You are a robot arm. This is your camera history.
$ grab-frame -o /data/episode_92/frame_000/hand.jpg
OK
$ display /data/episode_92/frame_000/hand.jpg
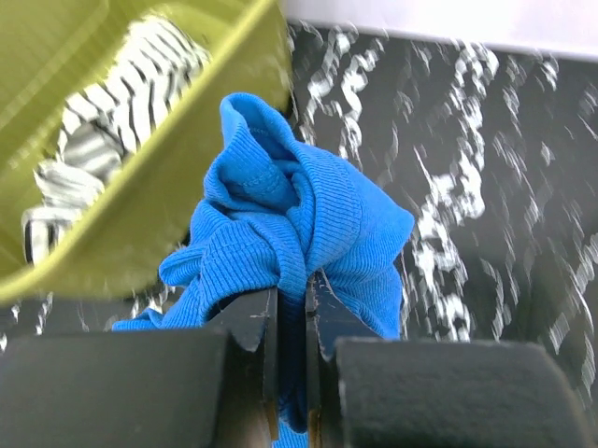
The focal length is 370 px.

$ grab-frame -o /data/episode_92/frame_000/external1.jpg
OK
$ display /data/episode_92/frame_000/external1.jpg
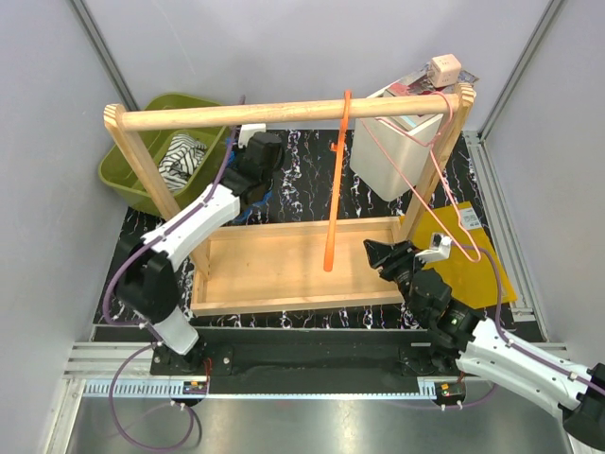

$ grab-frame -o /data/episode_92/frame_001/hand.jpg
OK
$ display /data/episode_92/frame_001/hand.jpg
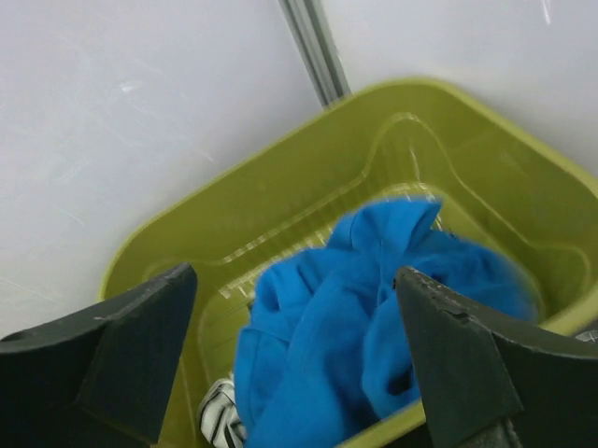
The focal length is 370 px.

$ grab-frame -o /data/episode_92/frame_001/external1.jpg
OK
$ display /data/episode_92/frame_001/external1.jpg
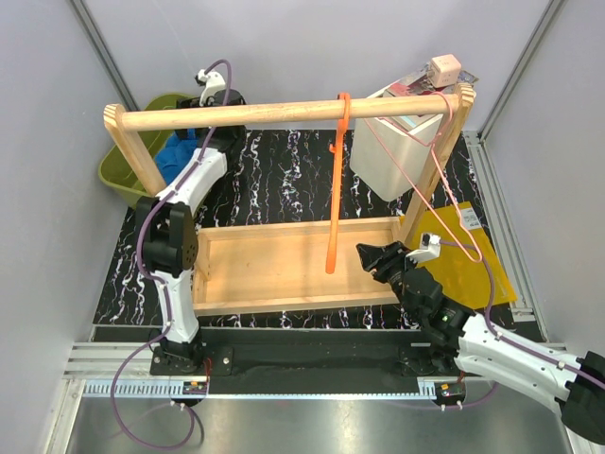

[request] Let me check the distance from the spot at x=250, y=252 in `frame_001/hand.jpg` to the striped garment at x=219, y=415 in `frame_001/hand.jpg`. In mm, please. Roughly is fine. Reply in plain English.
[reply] As the crow flies, the spot at x=250, y=252 in `frame_001/hand.jpg` to the striped garment at x=219, y=415 in `frame_001/hand.jpg` is 189 mm.
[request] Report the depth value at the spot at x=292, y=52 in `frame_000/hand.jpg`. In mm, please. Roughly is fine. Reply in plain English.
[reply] The scene depth at the spot at x=292, y=52 in `frame_000/hand.jpg` is 465 mm.
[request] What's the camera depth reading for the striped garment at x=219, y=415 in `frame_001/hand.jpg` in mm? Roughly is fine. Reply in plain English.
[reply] Measured from the camera, the striped garment at x=219, y=415 in `frame_001/hand.jpg` is 315 mm away.
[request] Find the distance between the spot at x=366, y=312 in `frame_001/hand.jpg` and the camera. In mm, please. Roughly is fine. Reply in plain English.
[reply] The depth of the spot at x=366, y=312 in `frame_001/hand.jpg` is 284 mm.
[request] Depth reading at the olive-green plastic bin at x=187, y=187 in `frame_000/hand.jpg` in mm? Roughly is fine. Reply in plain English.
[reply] The camera's distance to the olive-green plastic bin at x=187, y=187 in `frame_000/hand.jpg` comes out to 330 mm.
